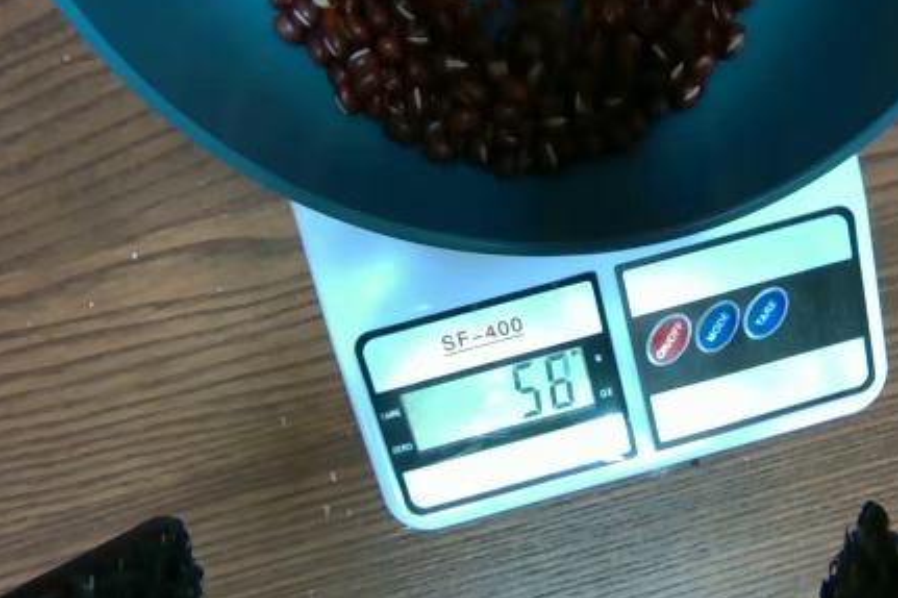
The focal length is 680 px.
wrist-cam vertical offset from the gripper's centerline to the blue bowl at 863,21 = up by 7 centimeters
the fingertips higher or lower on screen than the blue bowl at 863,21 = lower
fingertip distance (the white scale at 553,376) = 10 centimeters
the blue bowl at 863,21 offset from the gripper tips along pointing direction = 7 centimeters
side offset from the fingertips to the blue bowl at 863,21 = right by 6 centimeters
